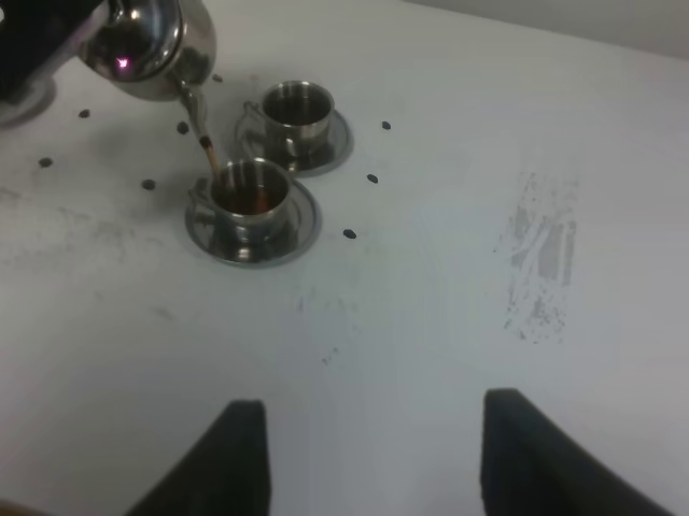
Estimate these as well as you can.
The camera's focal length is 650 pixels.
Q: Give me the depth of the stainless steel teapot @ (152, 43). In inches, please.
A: About 14.0 in.
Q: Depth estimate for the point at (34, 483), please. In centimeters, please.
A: I'd say 9.0 cm.
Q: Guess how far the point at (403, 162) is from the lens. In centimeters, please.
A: The depth is 53.6 cm.
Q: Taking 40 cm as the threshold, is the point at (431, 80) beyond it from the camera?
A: Yep
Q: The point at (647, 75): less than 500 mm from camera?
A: Nope
